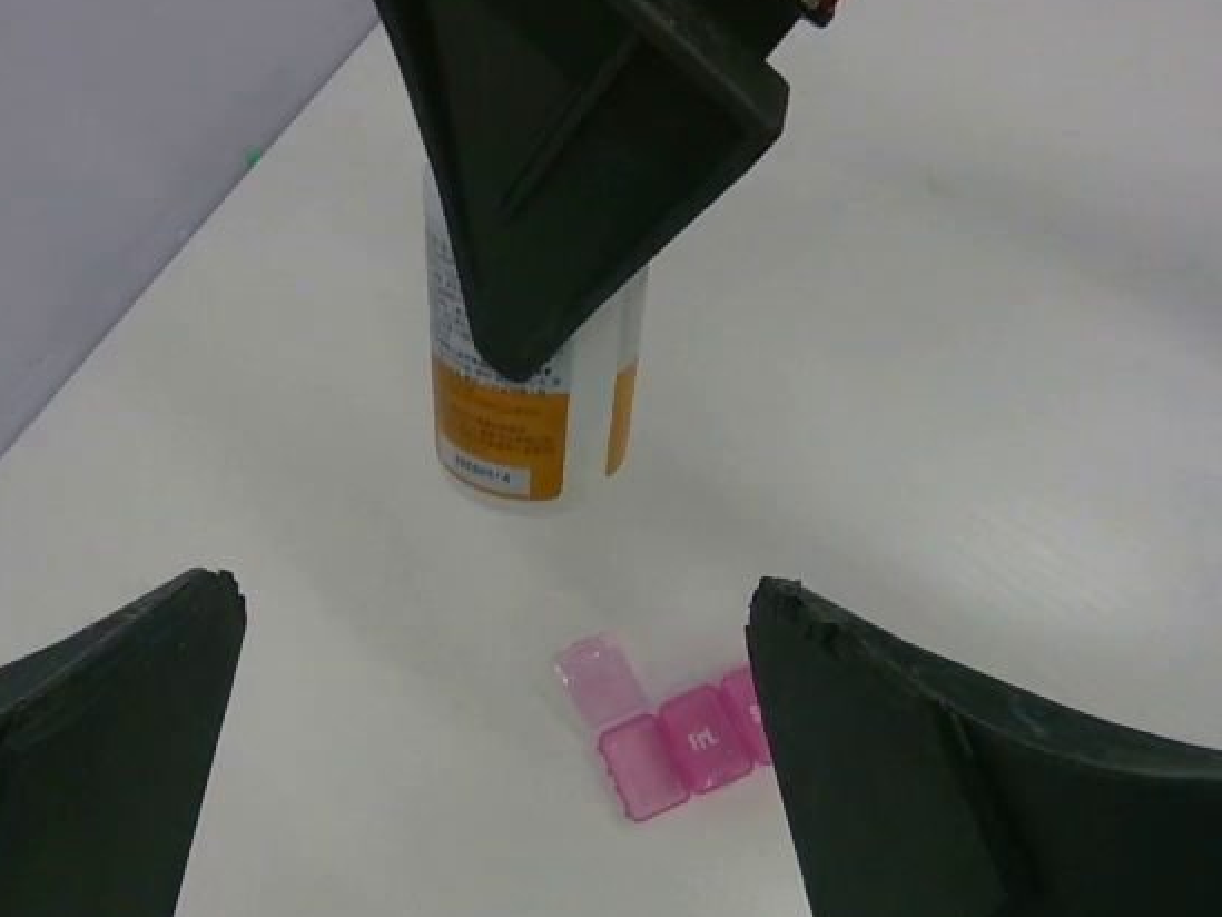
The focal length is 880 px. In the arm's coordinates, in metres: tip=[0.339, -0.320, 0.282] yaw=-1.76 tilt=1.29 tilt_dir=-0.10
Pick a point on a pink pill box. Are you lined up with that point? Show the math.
Pink pill box: pixel (704, 740)
Going straight down, the gripper lands at: (669, 748)
Offset right in the picture ≈ 0.015 m
Offset up in the picture ≈ 0.003 m
Picture right, in the arm's axes = (cos(yaw), sin(yaw)) = (cos(-1.76), sin(-1.76)) = (-0.188, -0.982)
Picture up, in the arm's axes = (-sin(yaw), cos(yaw)) = (0.982, -0.188)
Move = offset right × picture right + offset up × picture up = 0.015 × (-0.188, -0.982) + 0.003 × (0.982, -0.188) = (0.000, -0.015) m
New position = tip + move = (0.339, -0.320) + (0.000, -0.015) = (0.339, -0.335) m
Distance to move = √(0.000² + (-0.015)²) = 0.015 m
Lined up (within 0.02 m)? 0.015 < 0.02, so yes
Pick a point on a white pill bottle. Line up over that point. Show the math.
White pill bottle: pixel (533, 444)
Going straight down, the gripper lands at: (669, 748)
Offset right in the picture ≈ -0.002 m
Offset up in the picture ≈ 0.046 m
Picture right, in the arm's axes = (cos(yaw), sin(yaw)) = (cos(-1.76), sin(-1.76)) = (-0.188, -0.982)
Picture up, in the arm's axes = (-sin(yaw), cos(yaw)) = (0.982, -0.188)
Move = offset right × picture right + offset up × picture up = -0.002 × (-0.188, -0.982) + 0.046 × (0.982, -0.188) = (0.046, -0.007) m
New position = tip + move = (0.339, -0.320) + (0.046, -0.007) = (0.385, -0.327) m
Distance to move = √(0.046² + (-0.007)²) = 0.047 m
Already lined up (within 0.02 m)? 0.047 ≥ 0.02, so no
